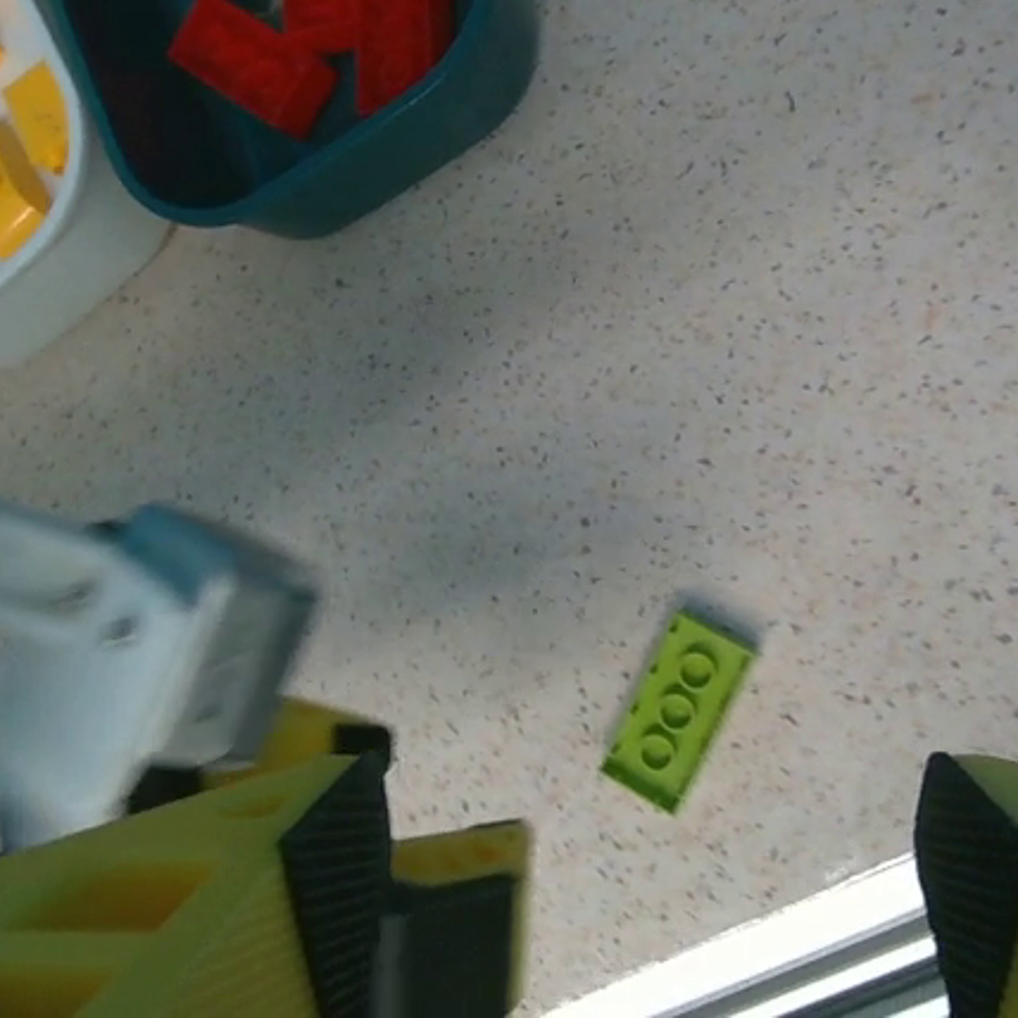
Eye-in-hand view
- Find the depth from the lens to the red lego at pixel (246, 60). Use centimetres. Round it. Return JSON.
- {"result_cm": 37}
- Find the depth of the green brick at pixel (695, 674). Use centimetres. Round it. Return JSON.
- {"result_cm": 32}
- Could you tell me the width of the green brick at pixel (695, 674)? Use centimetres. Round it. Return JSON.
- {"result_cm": 3}
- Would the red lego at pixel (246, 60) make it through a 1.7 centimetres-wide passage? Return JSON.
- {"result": false}
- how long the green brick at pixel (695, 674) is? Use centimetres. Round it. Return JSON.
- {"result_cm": 6}
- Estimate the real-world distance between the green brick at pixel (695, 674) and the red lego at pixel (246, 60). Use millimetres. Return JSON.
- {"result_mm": 298}
